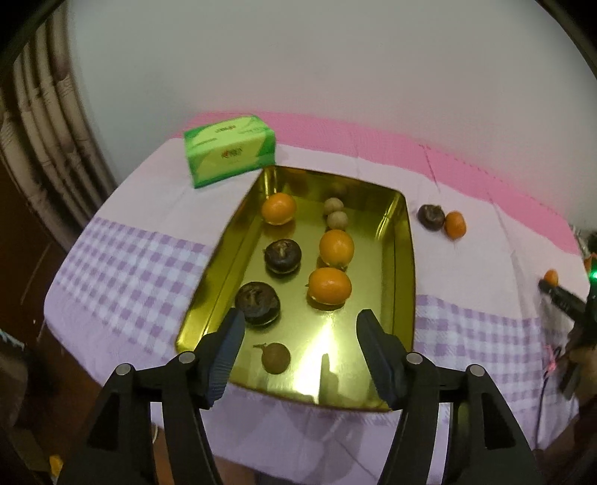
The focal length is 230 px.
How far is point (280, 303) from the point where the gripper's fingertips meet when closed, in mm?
89

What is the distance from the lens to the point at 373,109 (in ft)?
1.352

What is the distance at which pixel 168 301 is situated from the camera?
20.8 centimetres

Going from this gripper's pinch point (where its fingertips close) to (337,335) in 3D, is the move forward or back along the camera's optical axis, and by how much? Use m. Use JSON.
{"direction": "forward", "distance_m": 0.070}

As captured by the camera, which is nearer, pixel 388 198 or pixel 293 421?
pixel 293 421

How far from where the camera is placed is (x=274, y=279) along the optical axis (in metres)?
0.230

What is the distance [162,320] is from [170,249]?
0.090m

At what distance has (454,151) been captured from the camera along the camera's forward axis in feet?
1.368

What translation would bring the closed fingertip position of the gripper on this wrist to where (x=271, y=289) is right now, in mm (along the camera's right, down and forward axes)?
(-24, -2, 73)

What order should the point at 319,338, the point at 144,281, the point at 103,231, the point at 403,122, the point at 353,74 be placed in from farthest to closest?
the point at 403,122
the point at 353,74
the point at 103,231
the point at 144,281
the point at 319,338

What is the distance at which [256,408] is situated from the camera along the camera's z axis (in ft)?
0.525

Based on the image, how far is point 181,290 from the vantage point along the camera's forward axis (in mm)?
216

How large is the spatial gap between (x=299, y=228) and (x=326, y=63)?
373 mm

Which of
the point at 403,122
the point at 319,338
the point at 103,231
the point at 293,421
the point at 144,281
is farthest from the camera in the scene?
the point at 403,122

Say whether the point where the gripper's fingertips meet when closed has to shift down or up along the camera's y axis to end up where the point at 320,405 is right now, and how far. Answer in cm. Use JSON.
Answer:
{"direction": "down", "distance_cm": 6.6}

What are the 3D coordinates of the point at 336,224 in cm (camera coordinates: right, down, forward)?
(4.2, -3.2, 25.6)

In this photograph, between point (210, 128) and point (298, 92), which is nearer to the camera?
point (210, 128)

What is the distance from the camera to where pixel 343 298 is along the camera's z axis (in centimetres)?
20.2

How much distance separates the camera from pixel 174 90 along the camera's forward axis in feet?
1.462

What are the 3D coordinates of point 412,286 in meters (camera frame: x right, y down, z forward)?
(0.096, 0.029, 0.178)

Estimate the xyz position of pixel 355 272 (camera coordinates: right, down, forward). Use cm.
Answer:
(6.0, 2.1, 23.9)

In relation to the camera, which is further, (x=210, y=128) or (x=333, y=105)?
(x=333, y=105)

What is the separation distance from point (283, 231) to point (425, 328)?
0.190 meters

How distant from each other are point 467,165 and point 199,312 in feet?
1.967

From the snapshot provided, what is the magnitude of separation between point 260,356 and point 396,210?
222mm

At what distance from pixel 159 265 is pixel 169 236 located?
0.042 m

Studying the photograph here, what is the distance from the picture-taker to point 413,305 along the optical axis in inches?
6.58
